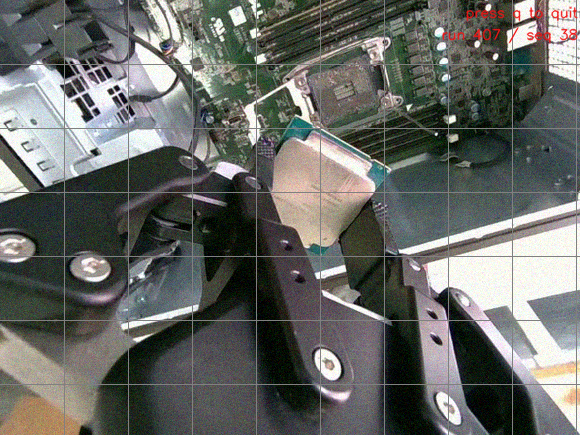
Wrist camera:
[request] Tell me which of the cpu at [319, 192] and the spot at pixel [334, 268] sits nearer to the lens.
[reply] cpu at [319, 192]
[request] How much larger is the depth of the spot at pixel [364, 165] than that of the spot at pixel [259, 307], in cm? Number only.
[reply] 6.6
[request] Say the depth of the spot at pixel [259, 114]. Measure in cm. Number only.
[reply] 36.0
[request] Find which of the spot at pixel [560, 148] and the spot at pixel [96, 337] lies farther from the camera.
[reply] spot at pixel [560, 148]
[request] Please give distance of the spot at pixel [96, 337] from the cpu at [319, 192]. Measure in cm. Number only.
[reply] 9.9
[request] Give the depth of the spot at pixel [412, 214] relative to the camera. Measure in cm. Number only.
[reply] 30.7
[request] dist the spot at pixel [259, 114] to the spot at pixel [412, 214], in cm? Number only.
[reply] 17.6
